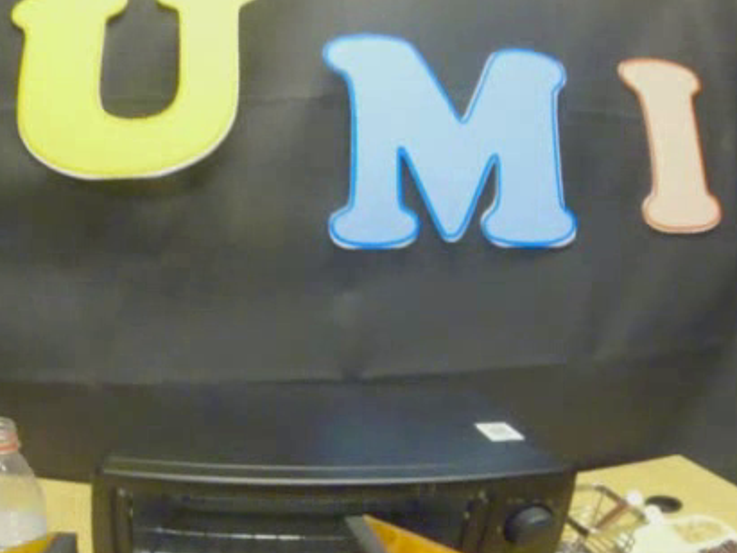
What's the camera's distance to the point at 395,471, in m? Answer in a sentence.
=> Along the camera's viewing axis, the point at 395,471 is 0.390 meters out.
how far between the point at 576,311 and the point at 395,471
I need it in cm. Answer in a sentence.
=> The distance separating the point at 576,311 and the point at 395,471 is roughly 50.3 centimeters.
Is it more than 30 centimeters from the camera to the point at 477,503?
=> yes
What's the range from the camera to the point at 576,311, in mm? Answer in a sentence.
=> From the viewpoint of this photo, the point at 576,311 is 796 millimeters away.
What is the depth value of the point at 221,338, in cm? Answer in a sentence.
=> From the viewpoint of this photo, the point at 221,338 is 70.4 centimeters away.
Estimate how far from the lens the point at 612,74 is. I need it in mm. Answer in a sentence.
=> Relative to the camera, the point at 612,74 sits at a depth of 819 millimeters.
